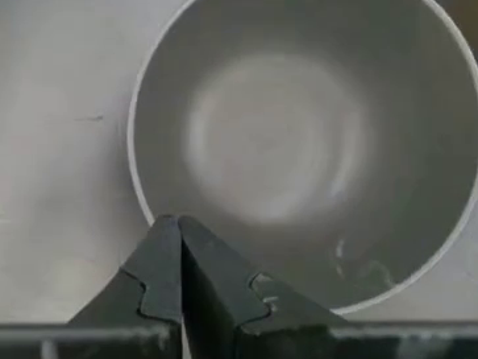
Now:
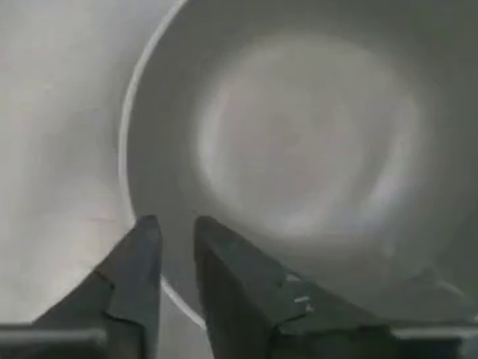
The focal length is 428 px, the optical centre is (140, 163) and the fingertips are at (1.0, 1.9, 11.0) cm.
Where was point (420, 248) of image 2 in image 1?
[362, 238]
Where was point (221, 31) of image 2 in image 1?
[205, 48]
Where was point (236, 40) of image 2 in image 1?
[217, 58]
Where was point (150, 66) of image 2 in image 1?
[148, 77]
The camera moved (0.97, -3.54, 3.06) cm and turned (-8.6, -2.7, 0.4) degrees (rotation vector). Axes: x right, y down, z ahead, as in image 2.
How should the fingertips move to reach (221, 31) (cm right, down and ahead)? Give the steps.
Match in image 1: (205, 48)
Lens distortion: small
Without the rotation = (205, 48) rotated by (8.6, 2.7, -0.4) degrees = (229, -26)
Disparity in y = -26 - 31 = -57 px
Pixels from centre = -26 - 163 = -189 px
Depth = (focal length · move down - pixels from centre · move ahead) / disparity = (428 · (-3.54) - (-189) · 3.06) / (-57) = (-1515.12 - (-578.34)) / (-57) = -936.78 / (-57) = 16.4 cm
Right of the camera = (x - centre x) · depth / focal length = (221 - 140) · 16.4 / 428 = 3.1 cm
Down from the camera = (y - centre y) · depth / focal length = (31 - 163) · 16.4 / 428 = -5.1 cm
Offset = (right, down, depth) - fingertips = (3.1, -5.1, 16.4) - (1.0, 1.9, 11.0) = (2.1, -7.0, 5.4) cm
Between the fingers? no
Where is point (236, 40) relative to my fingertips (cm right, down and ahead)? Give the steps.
Match in image 1: (217, 58)
Lens distortion: small
Without the rotation = (217, 58) rotated by (8.6, 2.7, -0.4) degrees = (242, -15)
Disparity in y = -15 - 40 = -55 px
Pixels from centre = -15 - 163 = -178 px
Depth = (focal length · move down - pixels from centre · move ahead) / disparity = (428 · (-3.54) - (-178) · 3.06) / (-55) = (-1515.12 - (-544.68)) / (-55) = -970.44 / (-55) = 17.6 cm
Right of the camera = (x - centre x) · depth / focal length = (236 - 140) · 17.6 / 428 = 3.9 cm
Down from the camera = (y - centre y) · depth / focal length = (40 - 163) · 17.6 / 428 = -5.1 cm
Offset = (right, down, depth) - fingertips = (3.9, -5.1, 17.6) - (1.0, 1.9, 11.0) = (2.9, -7.0, 6.6) cm
Between the fingers? no
